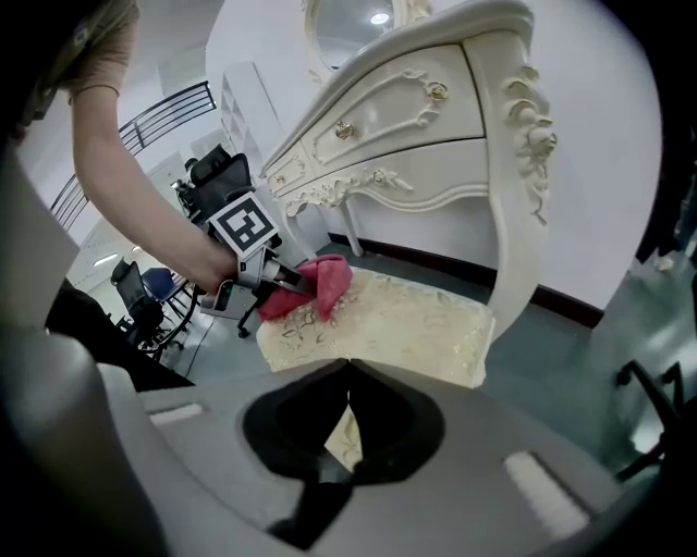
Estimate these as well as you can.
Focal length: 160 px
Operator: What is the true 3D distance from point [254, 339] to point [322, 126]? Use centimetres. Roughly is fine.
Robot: approx 113 cm
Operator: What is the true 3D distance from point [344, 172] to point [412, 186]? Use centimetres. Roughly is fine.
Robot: approx 18 cm
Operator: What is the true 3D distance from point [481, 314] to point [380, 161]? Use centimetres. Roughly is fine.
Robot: approx 27 cm
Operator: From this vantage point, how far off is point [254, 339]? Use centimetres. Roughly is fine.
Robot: Close to 93 cm.
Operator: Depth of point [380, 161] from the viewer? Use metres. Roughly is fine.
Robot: It's roughly 0.23 m from the lens.
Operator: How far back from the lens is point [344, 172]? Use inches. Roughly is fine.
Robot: Roughly 13 in from the viewpoint.
